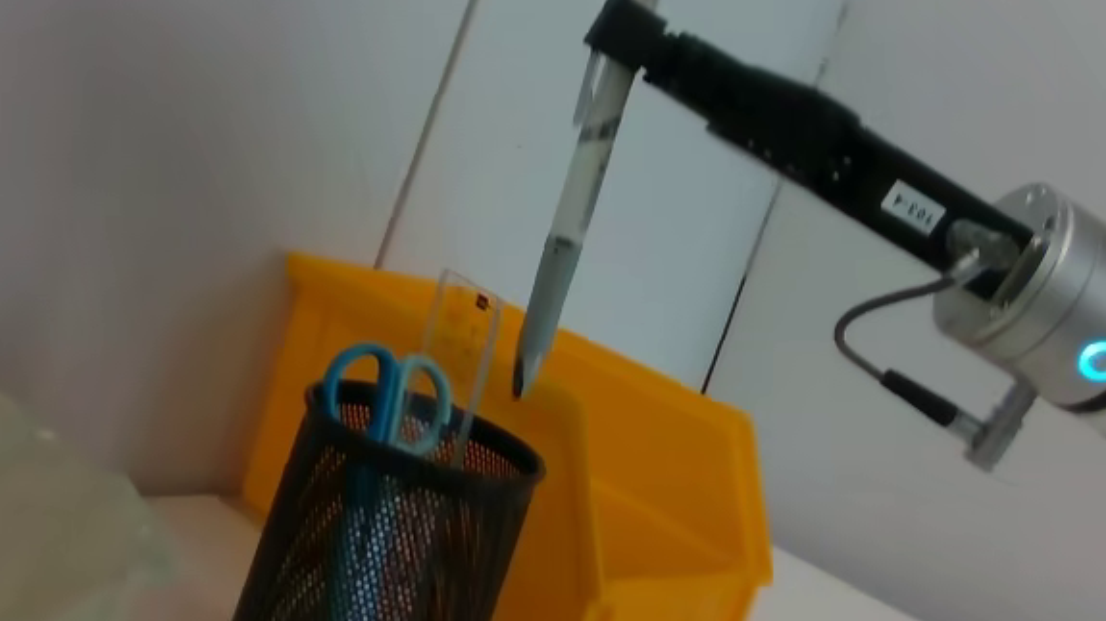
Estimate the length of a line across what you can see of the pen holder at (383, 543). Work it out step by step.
True size ≈ 7.6 cm
Opposite edges: (272, 505), (502, 581)
Size in the image = sqrt((502 - 272)^2 + (581 - 505)^2) = 242 px
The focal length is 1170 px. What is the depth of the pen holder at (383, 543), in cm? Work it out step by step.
Distance from the camera = focal length * true size / size in the image = 1170 * 7.6 / 242 = 36.7 cm
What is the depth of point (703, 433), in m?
0.543
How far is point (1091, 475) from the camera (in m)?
0.763
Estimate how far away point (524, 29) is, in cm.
62.4
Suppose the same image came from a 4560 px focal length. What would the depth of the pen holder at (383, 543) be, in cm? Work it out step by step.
Distance from the camera = focal length * true size / size in the image = 4560 * 7.6 / 242 = 143.2 cm
